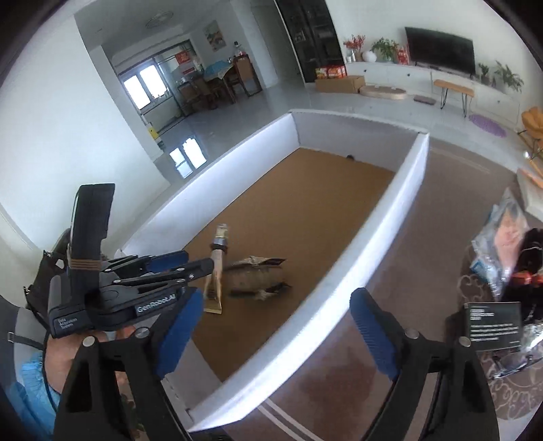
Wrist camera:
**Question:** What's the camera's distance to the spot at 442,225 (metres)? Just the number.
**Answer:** 0.237

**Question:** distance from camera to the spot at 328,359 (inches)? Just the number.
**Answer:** 7.5

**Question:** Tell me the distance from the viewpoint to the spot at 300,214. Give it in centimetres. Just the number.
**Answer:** 33.1

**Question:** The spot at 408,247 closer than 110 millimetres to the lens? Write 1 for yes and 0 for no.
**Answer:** 0

